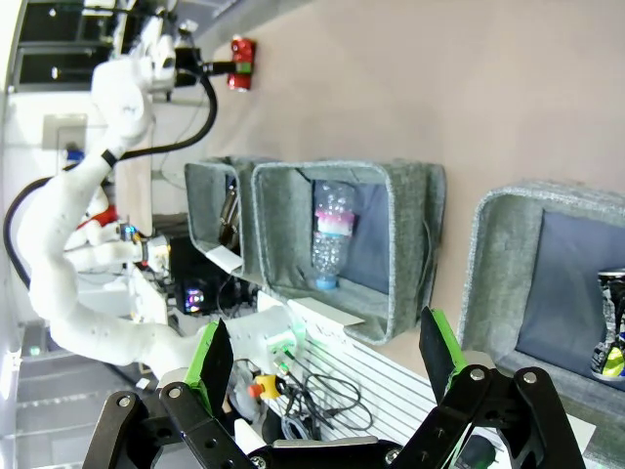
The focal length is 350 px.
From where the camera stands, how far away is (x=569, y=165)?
29.6 cm

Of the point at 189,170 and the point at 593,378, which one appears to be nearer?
the point at 593,378

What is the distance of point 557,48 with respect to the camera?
0.915ft

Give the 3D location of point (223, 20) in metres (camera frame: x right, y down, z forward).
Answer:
(-0.787, -1.944, 2.653)

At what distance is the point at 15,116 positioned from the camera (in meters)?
3.584

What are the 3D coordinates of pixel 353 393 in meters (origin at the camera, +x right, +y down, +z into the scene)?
(0.096, 0.359, 0.789)

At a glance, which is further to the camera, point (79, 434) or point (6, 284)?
point (6, 284)

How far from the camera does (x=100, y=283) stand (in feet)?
14.063

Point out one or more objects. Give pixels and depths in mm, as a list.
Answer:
- basket (509, 244): 327 mm
- red can (240, 82): 748 mm

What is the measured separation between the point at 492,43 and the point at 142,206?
169.5 centimetres

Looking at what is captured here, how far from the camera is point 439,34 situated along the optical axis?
392mm

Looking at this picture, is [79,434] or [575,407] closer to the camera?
[575,407]

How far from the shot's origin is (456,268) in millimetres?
422

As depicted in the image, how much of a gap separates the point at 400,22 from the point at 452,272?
356 millimetres

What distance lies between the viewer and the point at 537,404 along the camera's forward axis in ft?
0.266

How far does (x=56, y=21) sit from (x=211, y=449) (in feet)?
19.844

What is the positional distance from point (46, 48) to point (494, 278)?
5.956 meters

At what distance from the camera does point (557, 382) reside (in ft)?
0.998
